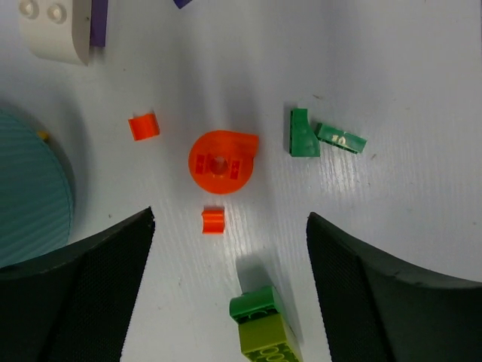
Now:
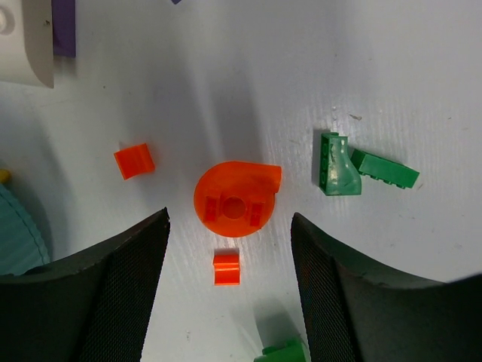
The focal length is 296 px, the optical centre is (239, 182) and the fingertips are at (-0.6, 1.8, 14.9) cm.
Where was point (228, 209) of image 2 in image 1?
[213, 165]
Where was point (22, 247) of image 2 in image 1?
[54, 190]
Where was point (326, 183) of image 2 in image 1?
[292, 147]
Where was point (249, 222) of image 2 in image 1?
[230, 176]
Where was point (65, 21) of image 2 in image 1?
[99, 18]
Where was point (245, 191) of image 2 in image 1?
[228, 154]
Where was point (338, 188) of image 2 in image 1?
[301, 151]
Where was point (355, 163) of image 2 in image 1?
[314, 131]
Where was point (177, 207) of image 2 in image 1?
[175, 164]
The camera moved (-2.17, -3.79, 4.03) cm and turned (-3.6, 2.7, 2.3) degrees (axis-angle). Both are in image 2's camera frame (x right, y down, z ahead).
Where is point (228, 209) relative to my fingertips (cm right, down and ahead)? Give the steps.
In image 1: (213, 165)
Lens distortion: small
With the camera's turn undone = (213, 165) rotated by (3.6, -2.7, -2.3) degrees = (198, 147)
Disparity in y = 147 - 209 = -62 px
Pixels from centre = 147 - 182 = -35 px
Depth = (focal length × move down - pixels from centre × move ahead) / disparity = (296 × (-3.79) - (-35) × 4.03) / (-62) = (-1121.84 - (-141.05)) / (-62) = -980.79 / (-62) = 15.8 cm
Right of the camera = (x - centre x) × depth / focal length = (228 - 239) × 15.8 / 296 = -0.6 cm
Down from the camera = (y - centre y) × depth / focal length = (209 - 182) × 15.8 / 296 = 1.4 cm
From the fingertips = (right, down, depth) - fingertips = (-0.6, 1.4, 15.8) - (-0.6, 1.8, 14.9) = (0.0, -0.4, 0.9) cm
Between the fingers? maybe
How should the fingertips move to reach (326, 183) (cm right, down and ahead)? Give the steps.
In image 1: (292, 147)
Lens distortion: small
With the camera's turn undone = (292, 147) rotated by (3.6, -2.7, -2.3) degrees = (276, 126)
Disparity in y = 126 - 183 = -57 px
Pixels from centre = 126 - 182 = -56 px
Depth = (focal length × move down - pixels from centre × move ahead) / disparity = (296 × (-3.79) - (-56) × 4.03) / (-57) = (-1121.84 - (-225.68)) / (-57) = -896.16 / (-57) = 15.7 cm
Right of the camera = (x - centre x) × depth / focal length = (326 - 239) × 15.7 / 296 = 4.6 cm
Down from the camera = (y - centre y) × depth / focal length = (183 - 182) × 15.7 / 296 = 0.1 cm
From the fingertips = (right, down, depth) - fingertips = (4.6, 0.1, 15.7) - (-0.6, 1.8, 14.9) = (5.2, -1.7, 0.8) cm
Between the fingers? no
